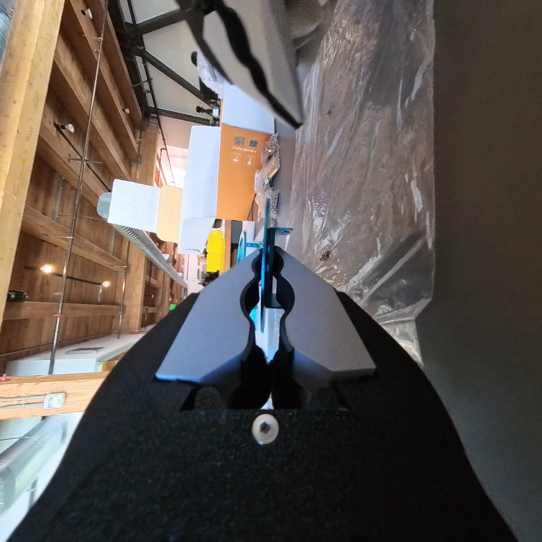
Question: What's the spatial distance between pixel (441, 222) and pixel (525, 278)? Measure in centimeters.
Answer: ~3.6 cm

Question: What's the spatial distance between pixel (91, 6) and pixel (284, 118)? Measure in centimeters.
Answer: ~715.4 cm

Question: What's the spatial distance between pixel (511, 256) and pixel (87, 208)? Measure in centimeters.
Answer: ~644.1 cm

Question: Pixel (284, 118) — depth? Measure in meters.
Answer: Somewhere near 0.164 m.

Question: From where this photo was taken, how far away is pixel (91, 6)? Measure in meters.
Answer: I'd estimate 4.244 m.

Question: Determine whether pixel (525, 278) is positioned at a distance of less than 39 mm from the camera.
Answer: No

